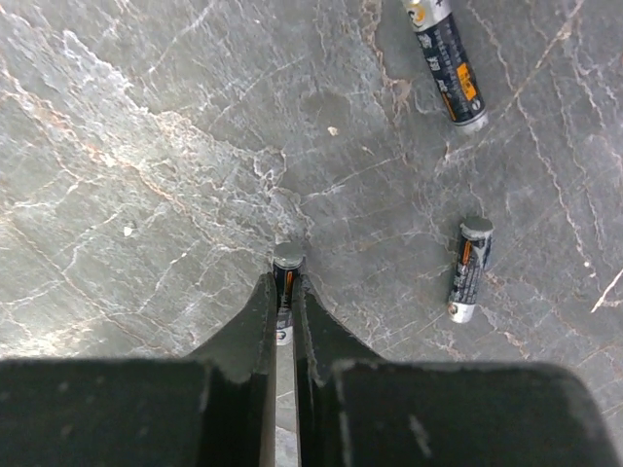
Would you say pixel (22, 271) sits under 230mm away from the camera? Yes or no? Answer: Yes
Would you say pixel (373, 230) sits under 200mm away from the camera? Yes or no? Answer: Yes
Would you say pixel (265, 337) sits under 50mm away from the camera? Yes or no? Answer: No
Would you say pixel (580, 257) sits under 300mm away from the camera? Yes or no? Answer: Yes
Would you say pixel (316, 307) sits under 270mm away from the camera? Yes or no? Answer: Yes
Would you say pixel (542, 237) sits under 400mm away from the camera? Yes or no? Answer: Yes
